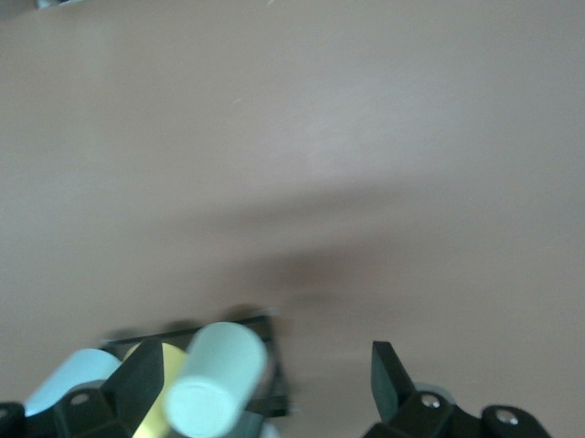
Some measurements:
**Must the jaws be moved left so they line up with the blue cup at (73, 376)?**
yep

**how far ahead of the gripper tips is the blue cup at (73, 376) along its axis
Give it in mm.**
167mm

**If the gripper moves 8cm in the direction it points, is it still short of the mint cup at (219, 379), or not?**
yep

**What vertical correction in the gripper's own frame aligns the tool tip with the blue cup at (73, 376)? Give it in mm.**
down: 112mm

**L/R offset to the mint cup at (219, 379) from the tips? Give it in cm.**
left: 4.9cm

